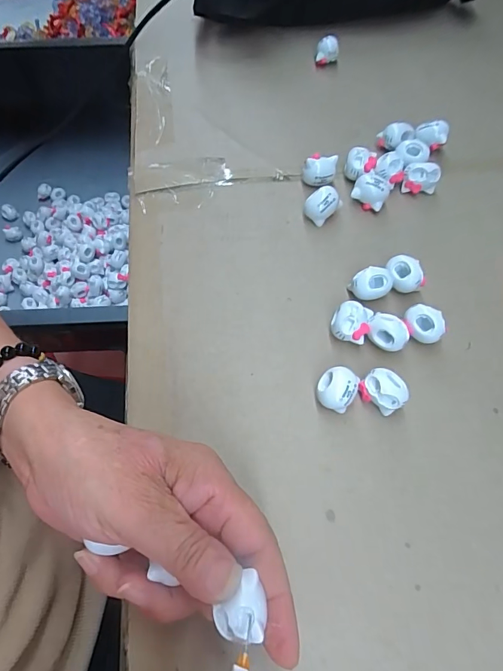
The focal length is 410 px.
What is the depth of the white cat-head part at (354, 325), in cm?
27.1
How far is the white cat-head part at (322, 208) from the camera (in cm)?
30.9
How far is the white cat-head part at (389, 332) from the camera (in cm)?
26.6
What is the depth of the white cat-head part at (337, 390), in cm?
25.3
